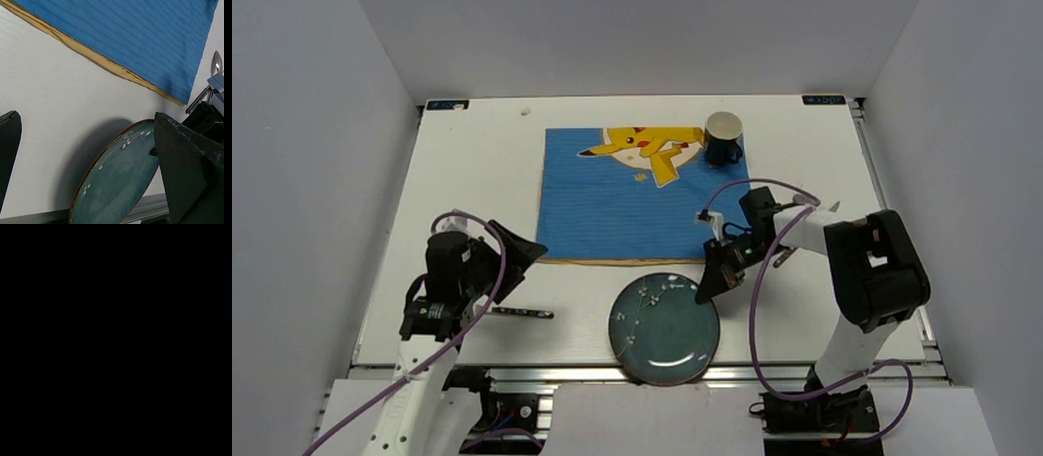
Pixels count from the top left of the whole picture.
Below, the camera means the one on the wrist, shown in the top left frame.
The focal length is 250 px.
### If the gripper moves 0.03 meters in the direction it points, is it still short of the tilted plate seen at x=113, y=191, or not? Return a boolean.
true

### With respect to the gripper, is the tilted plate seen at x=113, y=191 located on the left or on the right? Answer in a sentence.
Compared with the jaws, the tilted plate seen at x=113, y=191 is off to the right.

